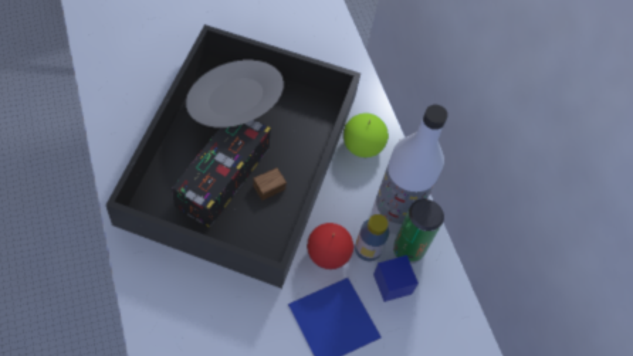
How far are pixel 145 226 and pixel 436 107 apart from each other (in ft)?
1.59

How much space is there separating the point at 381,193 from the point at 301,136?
209 mm

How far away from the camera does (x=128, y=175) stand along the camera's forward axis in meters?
1.17

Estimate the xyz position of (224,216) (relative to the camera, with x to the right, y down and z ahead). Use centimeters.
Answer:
(-15.3, 6.4, 123.4)

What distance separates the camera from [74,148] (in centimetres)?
224.3

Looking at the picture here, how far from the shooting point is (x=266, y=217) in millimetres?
1241

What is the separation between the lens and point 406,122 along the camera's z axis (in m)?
2.11

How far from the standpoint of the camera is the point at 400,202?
115.7 centimetres

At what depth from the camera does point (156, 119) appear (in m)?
1.23

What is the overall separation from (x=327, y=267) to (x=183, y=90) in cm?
41.6

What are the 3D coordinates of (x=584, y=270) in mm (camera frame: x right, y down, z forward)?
(491, 169, 1434)

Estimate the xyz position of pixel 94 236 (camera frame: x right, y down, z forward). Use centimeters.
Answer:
(-64.2, 16.9, 210.9)

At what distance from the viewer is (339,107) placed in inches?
53.75

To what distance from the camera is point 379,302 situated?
3.912ft

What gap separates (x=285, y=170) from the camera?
50.73 inches
